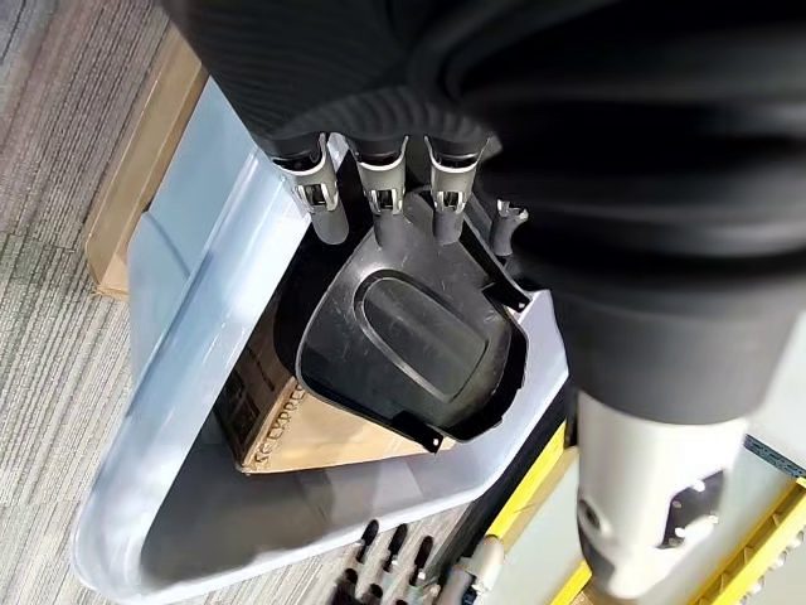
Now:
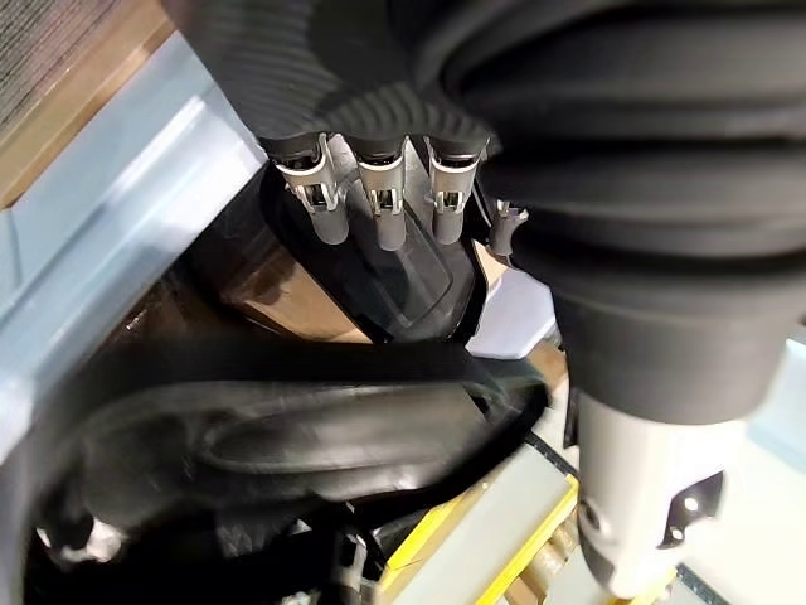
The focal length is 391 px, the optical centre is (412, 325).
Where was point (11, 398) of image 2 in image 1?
[219, 335]
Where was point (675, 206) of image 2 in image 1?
on the gripper
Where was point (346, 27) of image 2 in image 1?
on the gripper
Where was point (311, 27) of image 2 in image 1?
on the gripper
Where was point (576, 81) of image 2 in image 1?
on the gripper
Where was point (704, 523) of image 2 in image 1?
on the gripper
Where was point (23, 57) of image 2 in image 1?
[116, 78]
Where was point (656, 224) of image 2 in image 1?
on the gripper
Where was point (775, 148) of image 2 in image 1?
on the gripper
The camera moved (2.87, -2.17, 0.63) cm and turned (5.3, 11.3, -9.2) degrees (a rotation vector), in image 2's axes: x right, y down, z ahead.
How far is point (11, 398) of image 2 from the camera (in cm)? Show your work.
In image 1: (219, 335)
Lens distortion: small
With the camera's turn undone = (219, 335) rotated by (-5.3, -11.3, 9.2) degrees = (109, 333)
Disparity in x = 109 − 11 = 98 px
Pixels from centre = 109 − 412 = -303 px
Depth = (focal length × move right − pixels from centre × move ahead) ÷ disparity = (391 × 2.87 − (-303) × 0.63) ÷ 98 = (1122.17 − (-190.89)) ÷ 98 = 1313.06 ÷ 98 = 13.4 cm
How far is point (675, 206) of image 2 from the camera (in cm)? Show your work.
In image 1: it moves with the camera, so can't triangulate
Estimated depth ≈ 4.4 cm
